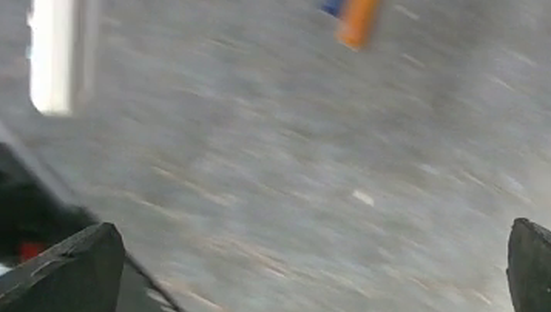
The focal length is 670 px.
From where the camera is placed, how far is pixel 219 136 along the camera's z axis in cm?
42.3

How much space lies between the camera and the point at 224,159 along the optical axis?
16.40 inches

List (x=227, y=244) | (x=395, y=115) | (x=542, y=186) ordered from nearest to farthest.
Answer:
(x=542, y=186) → (x=395, y=115) → (x=227, y=244)

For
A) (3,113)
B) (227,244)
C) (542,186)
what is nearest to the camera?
(542,186)

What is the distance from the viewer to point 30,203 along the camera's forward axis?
21.22 inches

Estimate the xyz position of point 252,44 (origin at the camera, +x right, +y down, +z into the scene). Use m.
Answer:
(-0.013, -0.069, 0.414)

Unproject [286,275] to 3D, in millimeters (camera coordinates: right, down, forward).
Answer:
(7, 66, 369)

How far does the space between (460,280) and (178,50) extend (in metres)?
0.257

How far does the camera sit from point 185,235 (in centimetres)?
43.1

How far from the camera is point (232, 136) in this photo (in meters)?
0.415

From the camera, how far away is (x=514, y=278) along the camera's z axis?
0.141 meters

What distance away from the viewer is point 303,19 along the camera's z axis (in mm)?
388

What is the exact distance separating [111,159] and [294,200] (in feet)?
0.603

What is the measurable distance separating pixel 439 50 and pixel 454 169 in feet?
0.196

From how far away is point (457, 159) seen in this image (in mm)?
307

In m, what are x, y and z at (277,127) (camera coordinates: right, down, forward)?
(0.002, -0.017, 0.390)

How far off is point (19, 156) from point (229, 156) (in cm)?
26.4

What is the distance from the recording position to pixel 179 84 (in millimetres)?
457

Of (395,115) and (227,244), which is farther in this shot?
(227,244)

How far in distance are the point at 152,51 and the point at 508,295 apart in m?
0.308

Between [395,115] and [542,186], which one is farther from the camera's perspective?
[395,115]

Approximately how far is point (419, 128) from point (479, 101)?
0.110ft
